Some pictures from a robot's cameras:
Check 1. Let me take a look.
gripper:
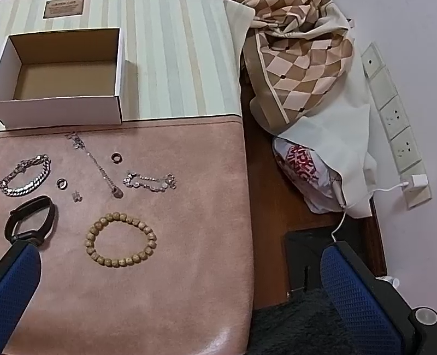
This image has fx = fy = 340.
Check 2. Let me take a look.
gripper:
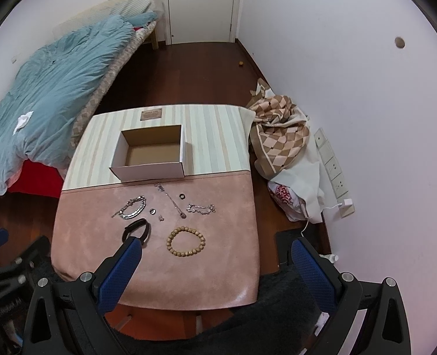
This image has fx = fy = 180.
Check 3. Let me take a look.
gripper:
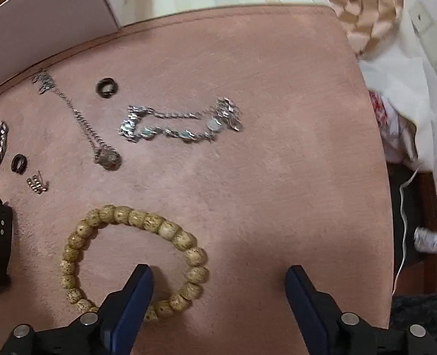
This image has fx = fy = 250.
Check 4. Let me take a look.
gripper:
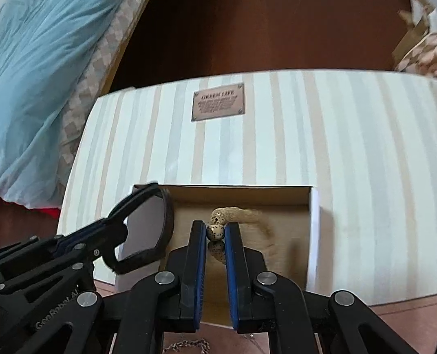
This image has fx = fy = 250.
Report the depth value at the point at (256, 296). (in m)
0.076 m
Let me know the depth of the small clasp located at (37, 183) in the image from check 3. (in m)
0.130 m
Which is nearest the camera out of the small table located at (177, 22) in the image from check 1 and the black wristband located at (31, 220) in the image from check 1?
the black wristband
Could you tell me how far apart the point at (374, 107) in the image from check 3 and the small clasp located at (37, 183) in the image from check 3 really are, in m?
0.549 m
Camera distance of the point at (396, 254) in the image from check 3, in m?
0.504 m
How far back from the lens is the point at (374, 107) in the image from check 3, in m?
0.427 m
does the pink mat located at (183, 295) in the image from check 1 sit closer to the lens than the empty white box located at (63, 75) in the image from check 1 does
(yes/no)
yes
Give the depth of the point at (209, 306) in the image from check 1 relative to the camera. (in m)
0.388 m
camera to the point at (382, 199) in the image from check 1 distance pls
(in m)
0.849 m
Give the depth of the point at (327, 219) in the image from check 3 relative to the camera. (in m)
0.125 m
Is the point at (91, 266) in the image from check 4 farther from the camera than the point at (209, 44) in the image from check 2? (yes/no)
no
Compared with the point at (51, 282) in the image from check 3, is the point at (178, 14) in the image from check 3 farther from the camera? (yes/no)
yes
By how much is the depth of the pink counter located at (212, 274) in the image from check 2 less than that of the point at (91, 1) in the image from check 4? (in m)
0.116 m
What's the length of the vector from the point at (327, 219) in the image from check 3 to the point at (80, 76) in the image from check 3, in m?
0.182 m
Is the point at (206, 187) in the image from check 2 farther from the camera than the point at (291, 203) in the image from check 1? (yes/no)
no
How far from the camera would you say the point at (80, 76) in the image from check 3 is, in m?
0.143 m
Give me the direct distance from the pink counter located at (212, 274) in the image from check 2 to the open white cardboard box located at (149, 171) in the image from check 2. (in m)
0.277 m
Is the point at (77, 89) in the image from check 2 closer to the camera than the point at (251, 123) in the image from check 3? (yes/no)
no
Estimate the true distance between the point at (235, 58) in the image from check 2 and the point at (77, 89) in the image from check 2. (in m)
1.739 m
